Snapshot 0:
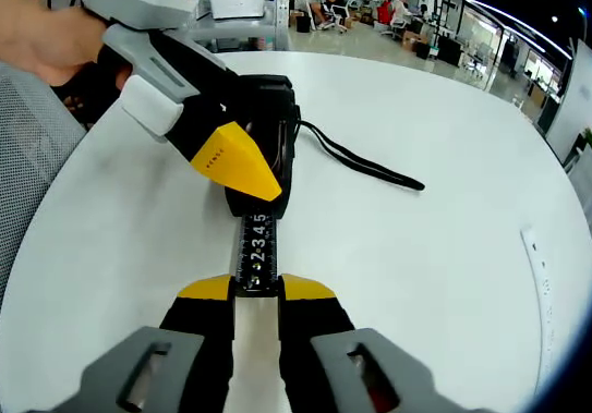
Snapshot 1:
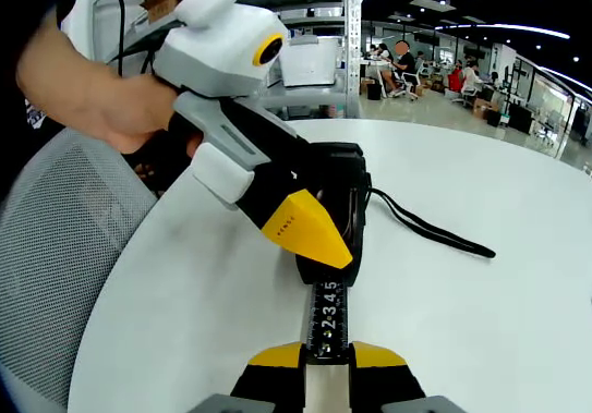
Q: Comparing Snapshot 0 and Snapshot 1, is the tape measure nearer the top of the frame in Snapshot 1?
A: no
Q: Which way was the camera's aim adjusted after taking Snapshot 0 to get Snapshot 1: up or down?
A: up
